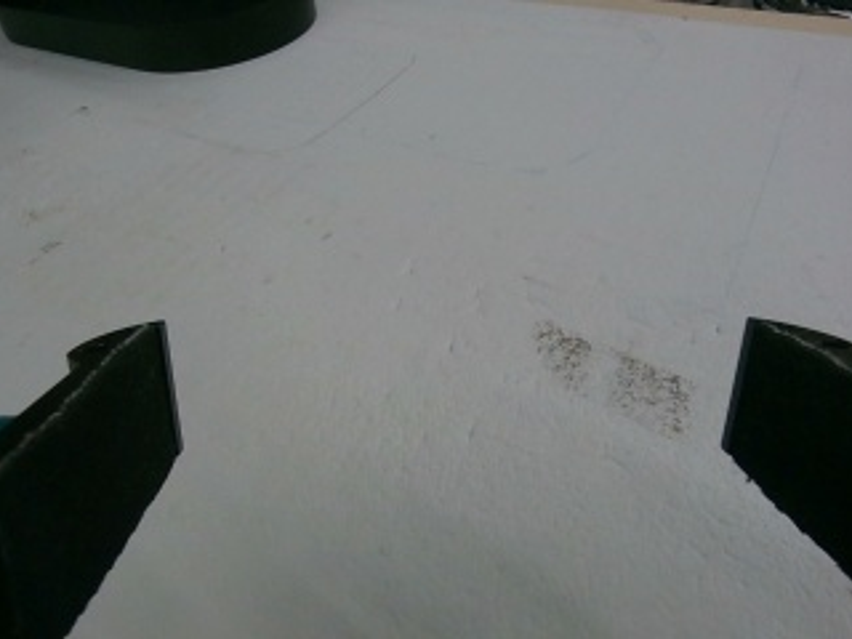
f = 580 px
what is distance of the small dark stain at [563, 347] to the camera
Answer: 189 millimeters.
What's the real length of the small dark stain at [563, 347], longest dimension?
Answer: 23 millimeters.
